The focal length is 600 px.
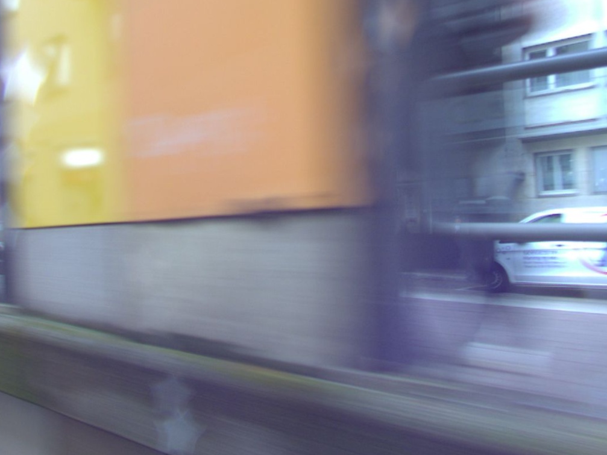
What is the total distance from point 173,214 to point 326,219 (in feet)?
2.08

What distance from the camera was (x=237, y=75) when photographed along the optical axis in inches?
75.3

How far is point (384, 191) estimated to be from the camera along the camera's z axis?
6.49ft

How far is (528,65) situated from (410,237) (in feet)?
1.78

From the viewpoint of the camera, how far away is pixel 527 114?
6.46 ft

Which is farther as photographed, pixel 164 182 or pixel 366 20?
pixel 164 182

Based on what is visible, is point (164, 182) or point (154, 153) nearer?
point (164, 182)

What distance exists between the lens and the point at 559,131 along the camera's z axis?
60.8 inches

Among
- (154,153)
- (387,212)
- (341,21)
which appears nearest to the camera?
(387,212)

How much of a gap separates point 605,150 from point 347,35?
2.67ft

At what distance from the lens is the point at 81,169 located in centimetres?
270

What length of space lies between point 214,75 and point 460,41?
0.90 meters

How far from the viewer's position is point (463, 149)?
1.80 m

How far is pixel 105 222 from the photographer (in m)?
2.53

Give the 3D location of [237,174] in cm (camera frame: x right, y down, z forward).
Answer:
(-22, -17, 192)

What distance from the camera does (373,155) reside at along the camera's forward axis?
68.9 inches

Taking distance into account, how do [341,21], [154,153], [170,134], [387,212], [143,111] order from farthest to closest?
[154,153], [143,111], [170,134], [341,21], [387,212]

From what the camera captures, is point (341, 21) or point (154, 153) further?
point (154, 153)

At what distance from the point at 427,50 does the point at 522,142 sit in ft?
1.26

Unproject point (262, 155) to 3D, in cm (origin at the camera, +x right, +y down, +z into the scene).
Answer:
(-13, -22, 191)

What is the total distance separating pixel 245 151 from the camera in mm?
2170

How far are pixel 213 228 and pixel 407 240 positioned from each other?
0.67m

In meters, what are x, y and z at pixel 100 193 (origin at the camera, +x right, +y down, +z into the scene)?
(-0.90, -0.15, 2.57)
